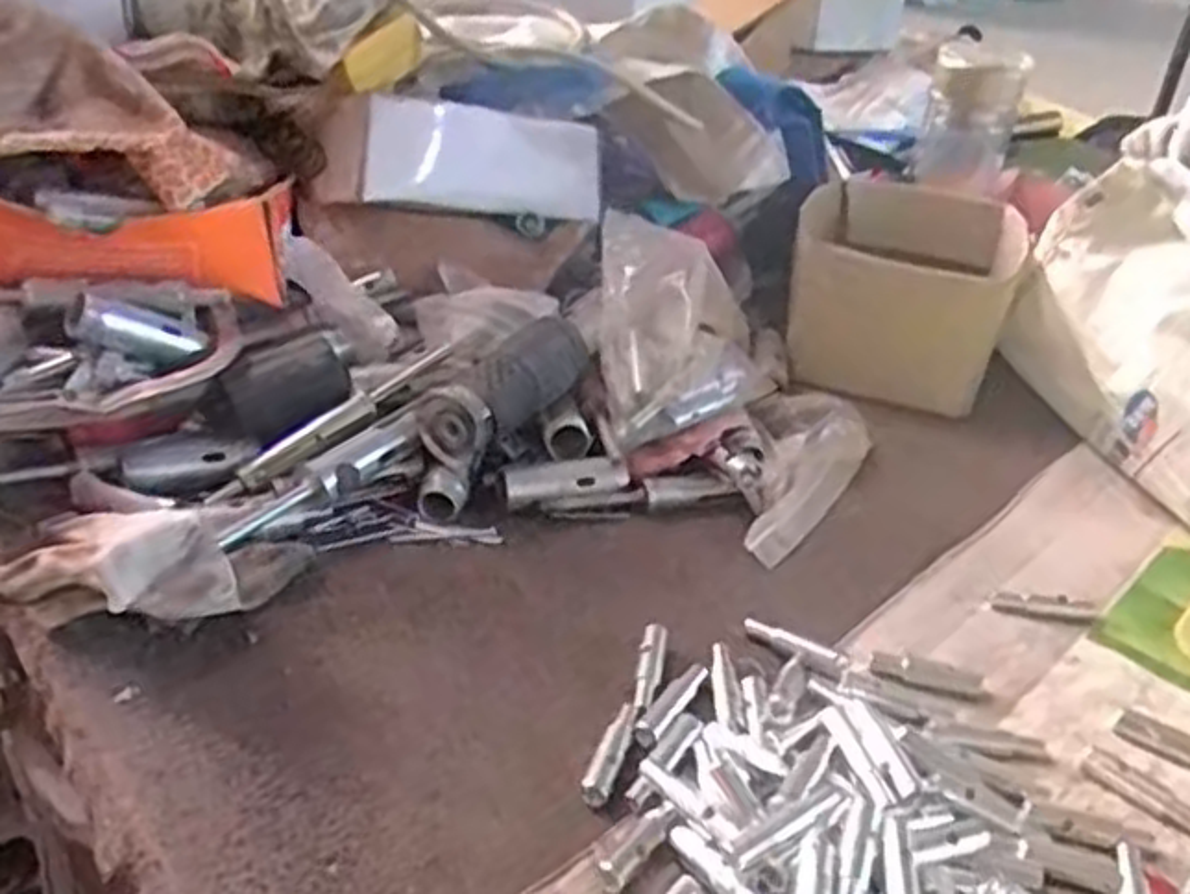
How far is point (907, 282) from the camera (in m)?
0.730
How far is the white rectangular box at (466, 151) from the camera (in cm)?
72.4
